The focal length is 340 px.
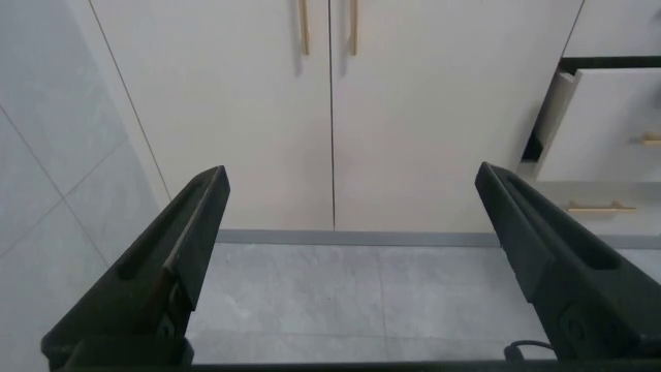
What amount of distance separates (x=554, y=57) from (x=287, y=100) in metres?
0.485

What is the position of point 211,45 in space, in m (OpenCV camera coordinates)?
(-0.201, -0.255, 0.577)

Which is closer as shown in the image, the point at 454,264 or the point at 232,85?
the point at 232,85

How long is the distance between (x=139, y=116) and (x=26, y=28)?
0.218 metres

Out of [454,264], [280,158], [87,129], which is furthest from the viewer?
[454,264]

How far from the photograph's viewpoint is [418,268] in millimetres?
906

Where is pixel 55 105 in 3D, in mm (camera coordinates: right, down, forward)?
(-411, -132, 502)

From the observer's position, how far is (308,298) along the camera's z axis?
2.748 feet

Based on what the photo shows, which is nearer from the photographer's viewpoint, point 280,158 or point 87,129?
point 87,129

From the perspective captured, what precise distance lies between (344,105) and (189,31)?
0.977 feet

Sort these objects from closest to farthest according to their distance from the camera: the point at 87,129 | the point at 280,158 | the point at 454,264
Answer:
1. the point at 87,129
2. the point at 280,158
3. the point at 454,264

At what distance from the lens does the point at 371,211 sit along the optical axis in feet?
2.735

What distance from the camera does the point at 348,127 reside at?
0.679m

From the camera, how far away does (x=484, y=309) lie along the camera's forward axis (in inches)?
32.15

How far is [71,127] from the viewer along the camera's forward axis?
1.747ft

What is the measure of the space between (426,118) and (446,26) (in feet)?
0.559

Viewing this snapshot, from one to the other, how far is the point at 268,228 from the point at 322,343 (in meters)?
0.307

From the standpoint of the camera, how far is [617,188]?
77.1cm

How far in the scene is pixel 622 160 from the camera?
68.8 cm

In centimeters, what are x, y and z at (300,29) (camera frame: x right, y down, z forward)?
(-4.7, -27.6, 56.2)

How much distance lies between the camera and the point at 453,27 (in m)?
0.554

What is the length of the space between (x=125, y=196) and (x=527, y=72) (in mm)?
803
